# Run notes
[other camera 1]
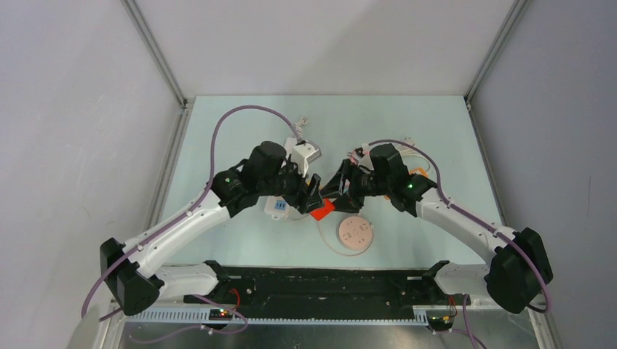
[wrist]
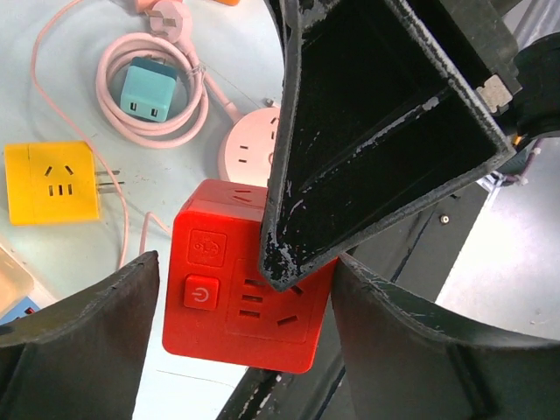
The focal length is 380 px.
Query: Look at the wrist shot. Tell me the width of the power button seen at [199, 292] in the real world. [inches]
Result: 0.5 inches
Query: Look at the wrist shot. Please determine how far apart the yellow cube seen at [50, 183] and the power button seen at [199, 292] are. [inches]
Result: 7.5 inches
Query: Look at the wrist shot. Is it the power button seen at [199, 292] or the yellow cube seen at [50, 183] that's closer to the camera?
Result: the power button
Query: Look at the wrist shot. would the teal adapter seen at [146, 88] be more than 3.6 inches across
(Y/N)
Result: N
